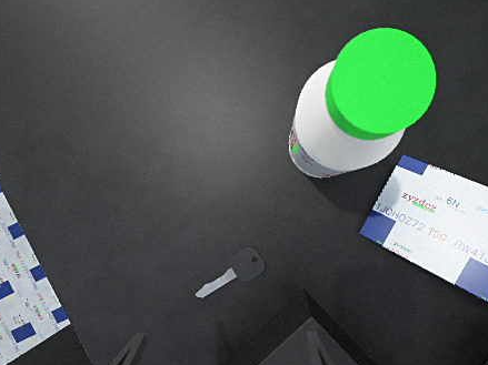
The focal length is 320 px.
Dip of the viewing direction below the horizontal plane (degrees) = 84
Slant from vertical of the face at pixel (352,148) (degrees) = 21
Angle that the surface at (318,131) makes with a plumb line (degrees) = 21
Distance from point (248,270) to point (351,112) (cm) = 15.2
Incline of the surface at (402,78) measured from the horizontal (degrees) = 0
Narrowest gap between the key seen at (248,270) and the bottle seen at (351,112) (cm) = 6.2
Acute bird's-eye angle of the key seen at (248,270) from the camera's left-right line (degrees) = 32
